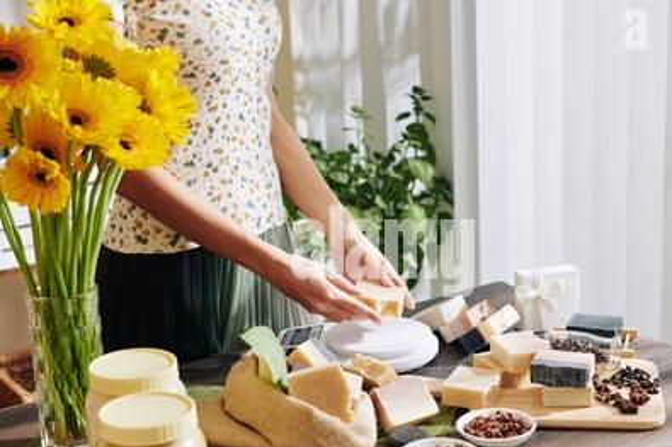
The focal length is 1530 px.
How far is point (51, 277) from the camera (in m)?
1.653
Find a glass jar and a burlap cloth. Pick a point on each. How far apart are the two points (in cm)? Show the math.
Glass jar: pixel (126, 383), depth ≈ 152.3 cm
Burlap cloth: pixel (276, 430), depth ≈ 164.8 cm
Difference across the image ≈ 15.3 cm
Depth difference = 164.8 - 152.3 = 12.5 cm
Straight-line distance = sqrt(difference across the image^2 + depth difference^2) = sqrt(15.3^2 + 12.5^2) = 19.8 cm
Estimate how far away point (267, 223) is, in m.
2.362
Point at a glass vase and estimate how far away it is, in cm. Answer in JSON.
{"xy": [63, 369], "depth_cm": 167.5}
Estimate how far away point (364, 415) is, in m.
1.700
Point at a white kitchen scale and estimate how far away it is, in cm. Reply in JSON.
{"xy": [373, 340], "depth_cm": 196.9}
